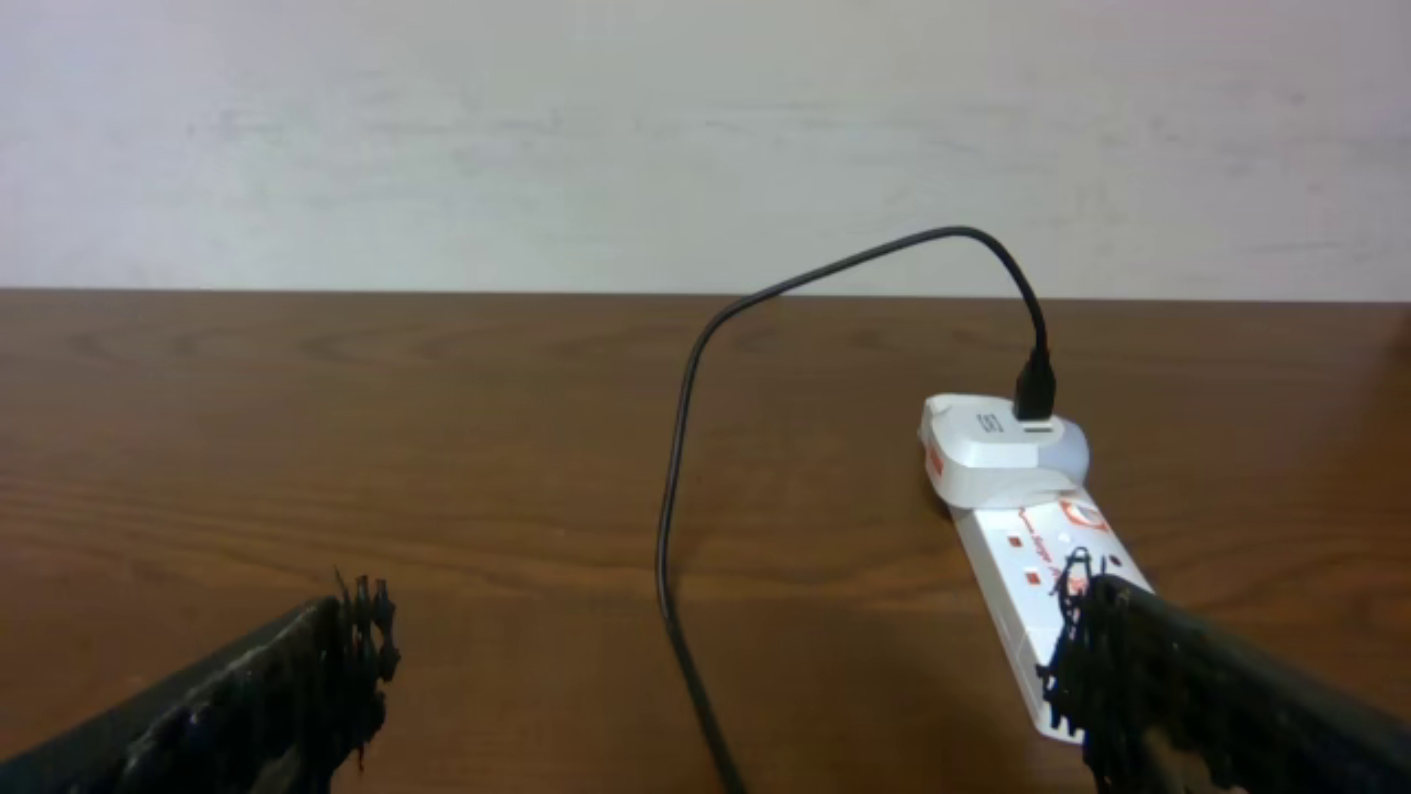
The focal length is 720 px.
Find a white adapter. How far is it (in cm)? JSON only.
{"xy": [1006, 464], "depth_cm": 32.4}
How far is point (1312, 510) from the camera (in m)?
0.356
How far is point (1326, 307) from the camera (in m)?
0.553
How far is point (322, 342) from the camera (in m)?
0.553
